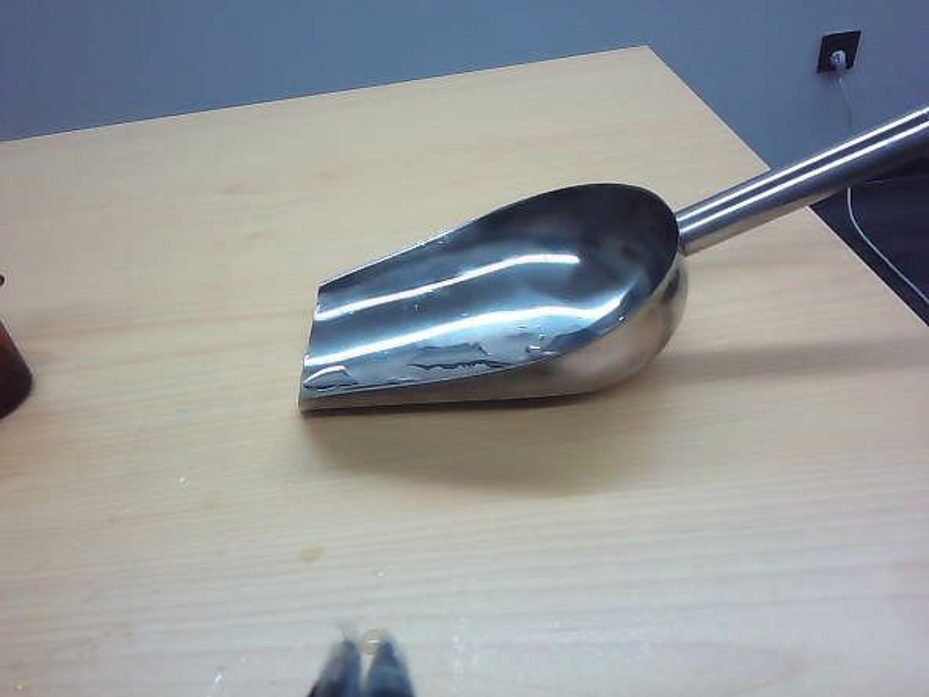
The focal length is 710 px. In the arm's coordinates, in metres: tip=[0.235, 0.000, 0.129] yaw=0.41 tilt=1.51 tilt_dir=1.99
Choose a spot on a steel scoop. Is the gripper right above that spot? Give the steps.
Steel scoop: pixel (554, 294)
Where the gripper would land: below the picture
Gap right in the picture ≈ 0.046 m
Gap up in the picture ≈ 0.220 m
Picture right, in the arm's axes = (cos(yaw), sin(yaw)) = (cos(0.41), sin(0.41)) = (0.917, 0.399)
Picture up, in the arm's axes = (-sin(yaw), cos(yaw)) = (-0.399, 0.917)
Move = gap right × picture right + gap up × picture up = 0.046 × (0.917, 0.399) + 0.220 × (-0.399, 0.917) = (-0.046, 0.220) m
Target = tip + move = (0.235, 0.000) + (-0.046, 0.220) = (0.189, 0.220) m
Distance to move = √((-0.046)² + 0.220²) = 0.225 m
Lined up (within 0.02 m)? 0.225 ≥ 0.02, so no
